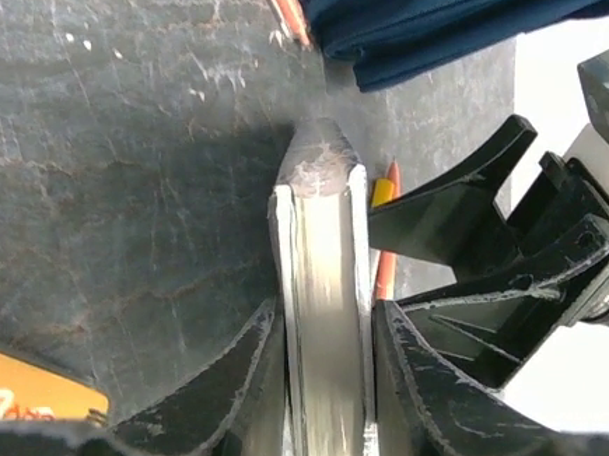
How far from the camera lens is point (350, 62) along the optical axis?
36.5cm

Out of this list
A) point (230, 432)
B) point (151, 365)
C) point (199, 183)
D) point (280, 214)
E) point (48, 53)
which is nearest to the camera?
point (230, 432)

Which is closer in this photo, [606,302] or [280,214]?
[280,214]

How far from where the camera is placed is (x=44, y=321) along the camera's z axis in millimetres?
203

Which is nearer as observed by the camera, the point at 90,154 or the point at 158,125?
the point at 90,154

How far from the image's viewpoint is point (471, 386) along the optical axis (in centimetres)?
8.9

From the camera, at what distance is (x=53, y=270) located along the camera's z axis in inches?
8.12

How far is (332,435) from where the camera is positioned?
138 millimetres

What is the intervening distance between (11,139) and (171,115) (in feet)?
0.24

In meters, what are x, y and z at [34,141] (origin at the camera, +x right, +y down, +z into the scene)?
(-0.086, -0.028, 0.200)

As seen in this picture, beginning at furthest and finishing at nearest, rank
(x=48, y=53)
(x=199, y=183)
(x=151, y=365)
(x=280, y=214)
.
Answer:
(x=199, y=183) > (x=151, y=365) > (x=48, y=53) > (x=280, y=214)

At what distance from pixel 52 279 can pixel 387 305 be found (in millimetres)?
125

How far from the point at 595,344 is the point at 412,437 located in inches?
32.74

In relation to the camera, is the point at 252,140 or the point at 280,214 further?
the point at 252,140

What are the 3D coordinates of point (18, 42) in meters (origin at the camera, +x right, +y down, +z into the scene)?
(-0.089, -0.058, 0.194)

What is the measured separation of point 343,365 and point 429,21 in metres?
0.21

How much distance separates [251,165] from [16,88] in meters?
0.13

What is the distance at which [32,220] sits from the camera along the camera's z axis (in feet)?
0.65

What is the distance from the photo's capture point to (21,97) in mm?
195

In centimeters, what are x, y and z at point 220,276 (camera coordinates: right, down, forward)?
(-3.8, 2.2, 28.1)

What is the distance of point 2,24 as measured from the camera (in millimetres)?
189

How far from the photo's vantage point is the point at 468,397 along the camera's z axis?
0.276 ft

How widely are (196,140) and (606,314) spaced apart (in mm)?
223
